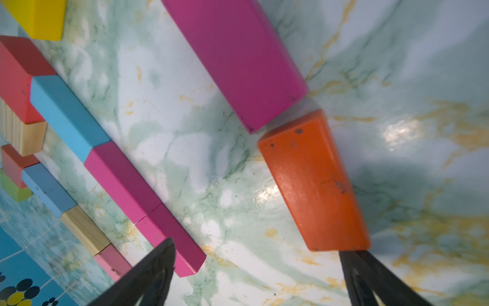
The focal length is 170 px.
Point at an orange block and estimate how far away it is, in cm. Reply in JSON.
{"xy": [298, 148], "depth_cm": 6.9}
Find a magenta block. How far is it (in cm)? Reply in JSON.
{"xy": [158, 226], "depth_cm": 13.2}
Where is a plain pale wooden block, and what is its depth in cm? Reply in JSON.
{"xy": [75, 219], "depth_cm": 20.3}
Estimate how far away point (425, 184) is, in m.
0.072
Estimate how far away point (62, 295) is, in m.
0.512
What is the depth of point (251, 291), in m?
0.147
